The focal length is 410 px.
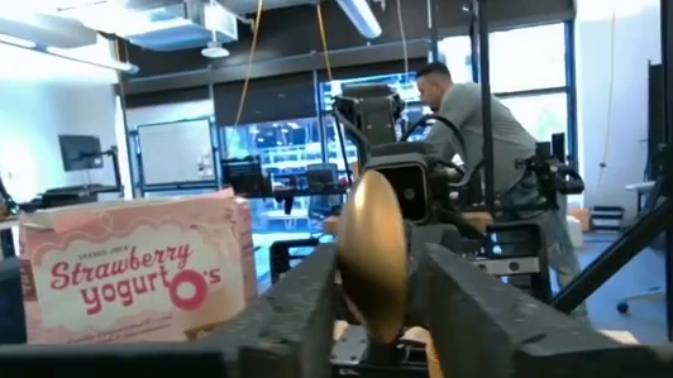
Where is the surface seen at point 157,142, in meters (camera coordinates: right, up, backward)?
(-2.291, 0.598, -5.258)

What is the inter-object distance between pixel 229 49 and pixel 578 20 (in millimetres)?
3984

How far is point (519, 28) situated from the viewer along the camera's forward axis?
4.574m

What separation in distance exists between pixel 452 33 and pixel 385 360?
458.3cm

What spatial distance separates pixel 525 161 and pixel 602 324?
1237 mm

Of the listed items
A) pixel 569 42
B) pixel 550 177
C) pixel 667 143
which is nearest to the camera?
pixel 667 143

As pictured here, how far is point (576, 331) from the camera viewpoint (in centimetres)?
6.1

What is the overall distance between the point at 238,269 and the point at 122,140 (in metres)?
5.554

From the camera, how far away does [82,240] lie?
39.6 centimetres

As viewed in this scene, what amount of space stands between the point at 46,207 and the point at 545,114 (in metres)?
5.064

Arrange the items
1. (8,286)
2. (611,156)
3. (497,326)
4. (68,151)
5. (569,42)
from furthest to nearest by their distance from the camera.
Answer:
(569,42)
(611,156)
(68,151)
(8,286)
(497,326)

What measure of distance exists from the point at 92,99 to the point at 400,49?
3.798 m

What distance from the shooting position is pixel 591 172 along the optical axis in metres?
4.166

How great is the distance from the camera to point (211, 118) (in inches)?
201.40

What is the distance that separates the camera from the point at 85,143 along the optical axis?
150.28 inches

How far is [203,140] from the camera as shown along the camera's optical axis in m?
5.137

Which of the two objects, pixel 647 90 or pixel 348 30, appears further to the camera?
pixel 348 30

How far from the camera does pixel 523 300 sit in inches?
2.83

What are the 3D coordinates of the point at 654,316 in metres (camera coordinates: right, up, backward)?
(1.906, -0.766, -2.400)

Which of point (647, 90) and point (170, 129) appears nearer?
point (647, 90)

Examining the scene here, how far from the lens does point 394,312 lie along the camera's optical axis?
0.307ft

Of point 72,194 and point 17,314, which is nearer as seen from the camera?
point 17,314

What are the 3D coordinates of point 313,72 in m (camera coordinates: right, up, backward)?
(-0.277, 1.375, -4.855)
